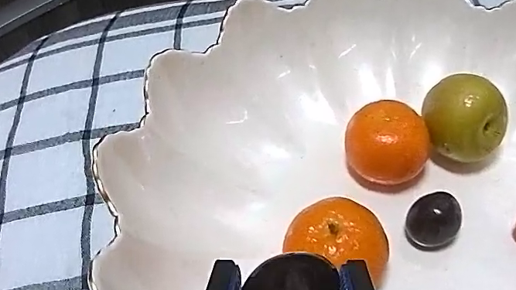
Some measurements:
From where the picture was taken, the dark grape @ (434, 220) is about 21.1 centimeters away.
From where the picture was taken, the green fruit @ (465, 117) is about 22.9 centimeters away.
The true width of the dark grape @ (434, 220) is 2.7 centimeters.
